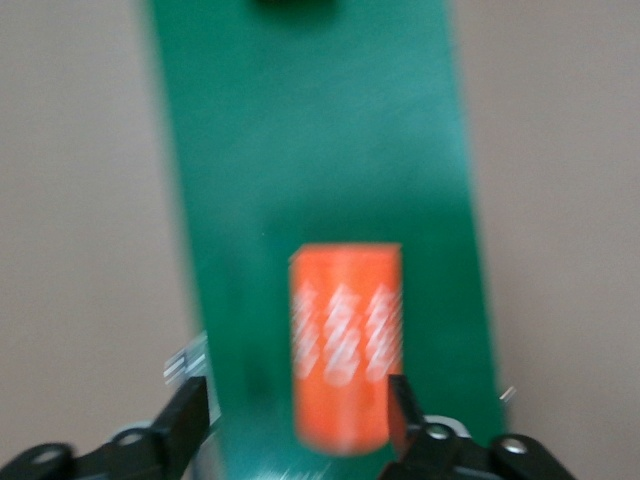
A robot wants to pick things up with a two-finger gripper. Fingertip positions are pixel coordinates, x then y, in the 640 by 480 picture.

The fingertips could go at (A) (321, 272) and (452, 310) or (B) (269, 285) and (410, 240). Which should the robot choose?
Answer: B

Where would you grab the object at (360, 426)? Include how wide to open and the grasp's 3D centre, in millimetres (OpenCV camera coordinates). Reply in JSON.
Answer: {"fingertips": [[276, 337], [411, 336]], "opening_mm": 65, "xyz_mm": [10, 44, 186]}

